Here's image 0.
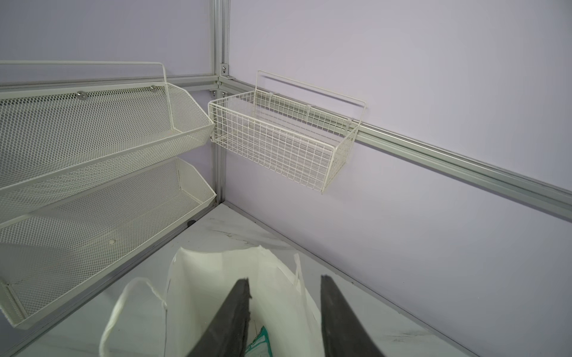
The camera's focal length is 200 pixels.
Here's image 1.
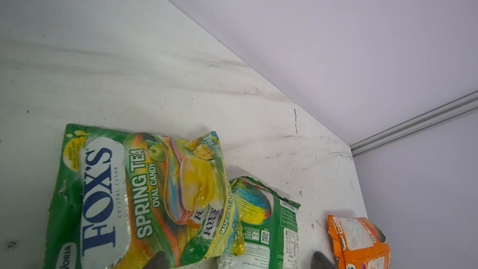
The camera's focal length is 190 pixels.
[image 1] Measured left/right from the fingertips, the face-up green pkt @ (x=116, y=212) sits 92 millimetres left.
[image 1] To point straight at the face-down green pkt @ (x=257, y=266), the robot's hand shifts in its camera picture down.
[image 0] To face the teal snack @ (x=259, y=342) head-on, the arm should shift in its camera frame down.
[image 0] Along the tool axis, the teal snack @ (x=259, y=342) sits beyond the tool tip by 145 millimetres.
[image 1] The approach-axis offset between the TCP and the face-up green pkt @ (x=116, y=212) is 49 millimetres.
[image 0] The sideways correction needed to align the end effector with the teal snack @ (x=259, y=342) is 41 millimetres left.
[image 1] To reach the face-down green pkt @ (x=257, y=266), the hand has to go right.
